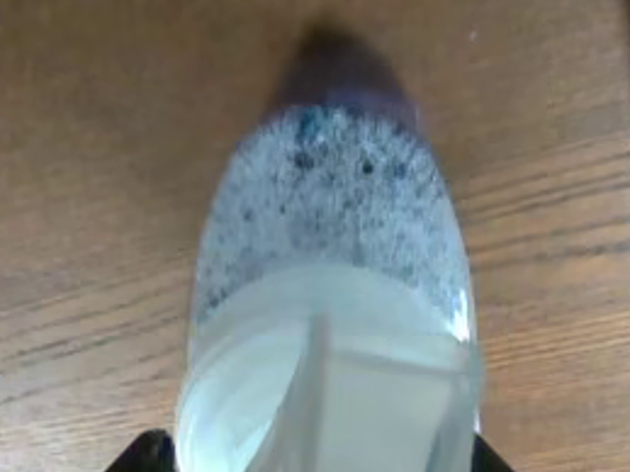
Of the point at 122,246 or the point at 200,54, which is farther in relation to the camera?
the point at 122,246

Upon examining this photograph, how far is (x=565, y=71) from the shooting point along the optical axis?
0.212 metres

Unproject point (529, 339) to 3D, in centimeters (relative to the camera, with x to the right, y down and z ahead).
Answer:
(6.5, 3.1, 24.1)

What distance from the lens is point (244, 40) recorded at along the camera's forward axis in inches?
8.44

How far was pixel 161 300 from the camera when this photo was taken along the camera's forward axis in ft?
0.801

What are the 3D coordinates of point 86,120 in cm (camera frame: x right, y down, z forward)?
(-6.6, -3.3, 22.5)

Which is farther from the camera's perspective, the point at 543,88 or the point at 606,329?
the point at 606,329

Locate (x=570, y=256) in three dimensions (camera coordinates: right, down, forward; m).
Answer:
(0.074, 0.006, 0.231)

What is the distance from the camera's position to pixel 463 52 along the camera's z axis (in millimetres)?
211

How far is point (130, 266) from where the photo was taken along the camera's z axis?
0.241 metres

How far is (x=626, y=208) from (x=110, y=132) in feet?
0.489

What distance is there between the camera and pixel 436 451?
0.075 metres

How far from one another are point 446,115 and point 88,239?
11.2cm

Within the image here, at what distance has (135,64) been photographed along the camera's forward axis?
0.218 meters

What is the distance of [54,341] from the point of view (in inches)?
9.92

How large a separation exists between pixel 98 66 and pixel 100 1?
1.8cm

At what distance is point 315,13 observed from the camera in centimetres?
21.0

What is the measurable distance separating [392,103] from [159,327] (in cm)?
10.0

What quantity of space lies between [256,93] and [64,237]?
0.074 meters
